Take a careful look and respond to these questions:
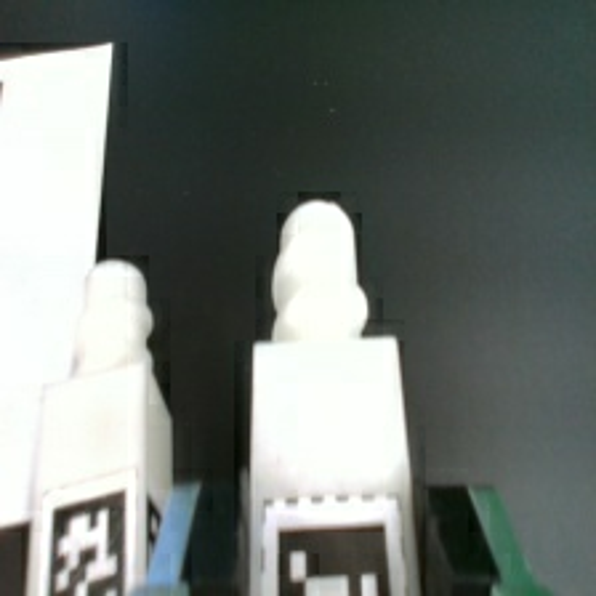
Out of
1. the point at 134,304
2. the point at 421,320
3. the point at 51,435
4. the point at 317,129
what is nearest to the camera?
the point at 51,435

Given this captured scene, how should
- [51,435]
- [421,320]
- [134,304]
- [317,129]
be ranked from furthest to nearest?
[317,129] → [421,320] → [134,304] → [51,435]

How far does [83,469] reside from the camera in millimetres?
115

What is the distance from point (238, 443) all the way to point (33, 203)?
107 mm

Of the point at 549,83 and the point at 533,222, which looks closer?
the point at 533,222

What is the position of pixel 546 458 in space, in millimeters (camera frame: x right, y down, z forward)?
(85, 33, 147)

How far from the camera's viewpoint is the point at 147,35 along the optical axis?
20.6cm

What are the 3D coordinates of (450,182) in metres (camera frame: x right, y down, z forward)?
(0.064, -0.027, 0.182)

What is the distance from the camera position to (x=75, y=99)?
194 millimetres

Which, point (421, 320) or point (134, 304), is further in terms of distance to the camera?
point (421, 320)

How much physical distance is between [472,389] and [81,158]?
0.169 metres

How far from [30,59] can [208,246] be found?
0.363ft

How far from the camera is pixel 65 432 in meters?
0.118

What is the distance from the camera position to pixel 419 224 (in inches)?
6.90

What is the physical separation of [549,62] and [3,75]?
0.858 feet

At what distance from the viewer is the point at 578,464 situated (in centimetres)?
14.7

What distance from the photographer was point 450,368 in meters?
0.157

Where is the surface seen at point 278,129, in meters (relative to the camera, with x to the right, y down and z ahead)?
(-0.011, -0.042, 0.190)

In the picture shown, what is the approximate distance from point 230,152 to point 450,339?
0.335 feet

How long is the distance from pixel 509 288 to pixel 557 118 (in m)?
0.062

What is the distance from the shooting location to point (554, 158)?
0.187m

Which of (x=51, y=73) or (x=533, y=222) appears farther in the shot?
(x=51, y=73)

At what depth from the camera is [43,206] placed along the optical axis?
0.578ft
